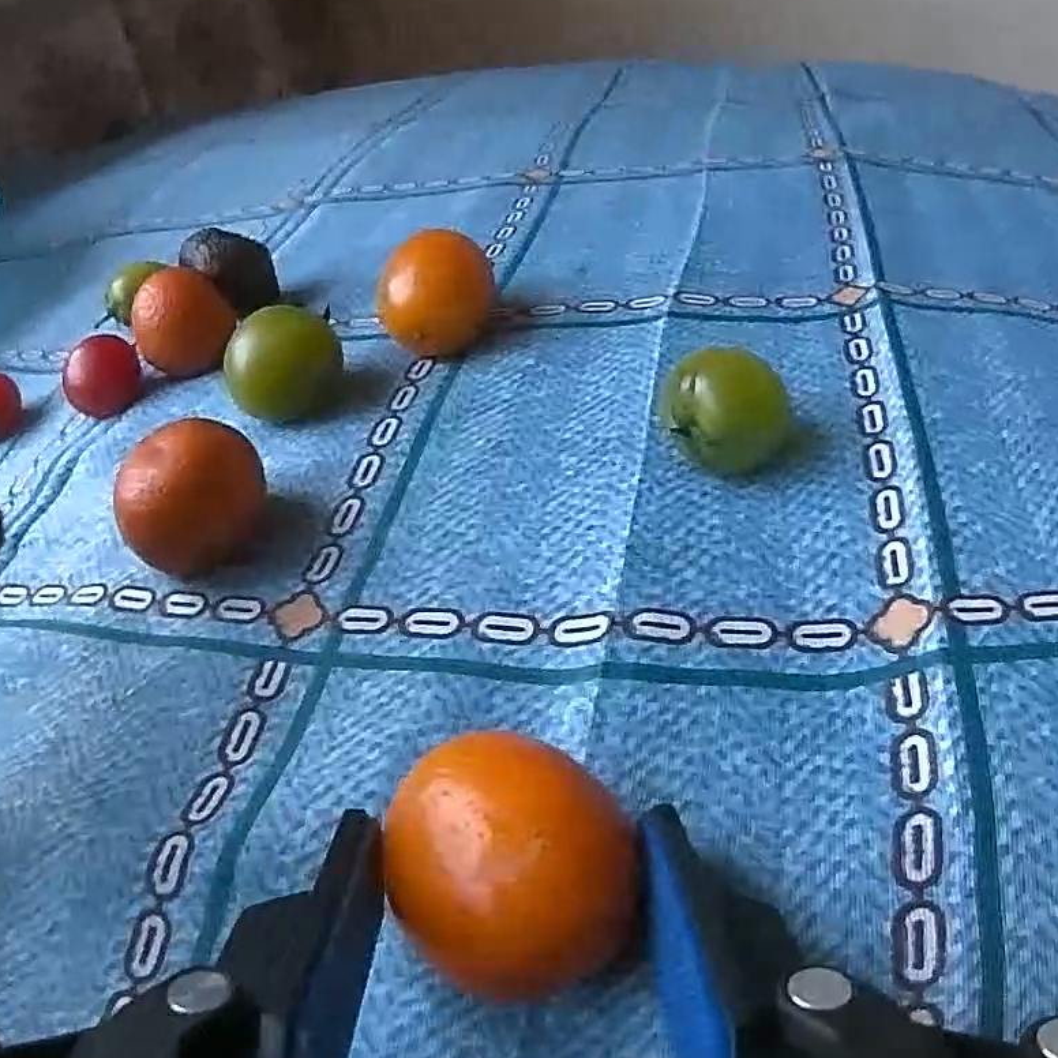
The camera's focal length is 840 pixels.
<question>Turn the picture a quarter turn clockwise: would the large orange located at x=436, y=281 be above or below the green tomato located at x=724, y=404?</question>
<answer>above</answer>
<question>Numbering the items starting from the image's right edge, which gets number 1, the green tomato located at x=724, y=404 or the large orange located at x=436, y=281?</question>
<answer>the green tomato</answer>
